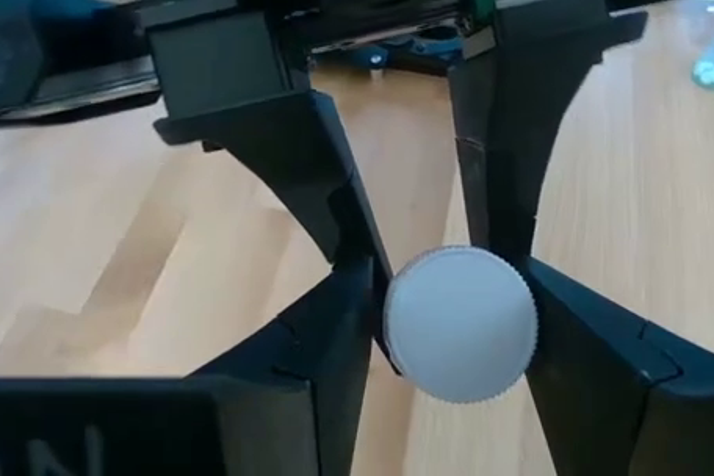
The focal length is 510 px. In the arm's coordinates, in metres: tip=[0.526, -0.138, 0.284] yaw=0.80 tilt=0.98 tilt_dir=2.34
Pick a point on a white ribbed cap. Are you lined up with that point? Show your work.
White ribbed cap: pixel (459, 304)
Spot straight below the gripper: (442, 287)
Error right in the picture ≈ 0.001 m
Error up in the picture ≈ -0.010 m
Picture right, in the arm's axes = (cos(yaw), sin(yaw)) = (cos(0.80), sin(0.80)) = (0.697, 0.717)
Picture up, in the arm's axes = (-sin(yaw), cos(yaw)) = (-0.717, 0.697)
Move = error right × picture right + error up × picture up = 0.001 × (0.697, 0.717) + (-0.010) × (-0.717, 0.697) = (0.008, -0.006) m
New position = tip + move = (0.526, -0.138) + (0.008, -0.006) = (0.534, -0.144) m
Length of the move = √(0.008² + (-0.006)²) = 0.010 m
Lined up (within 0.02 m)? 0.010 < 0.02, so yes
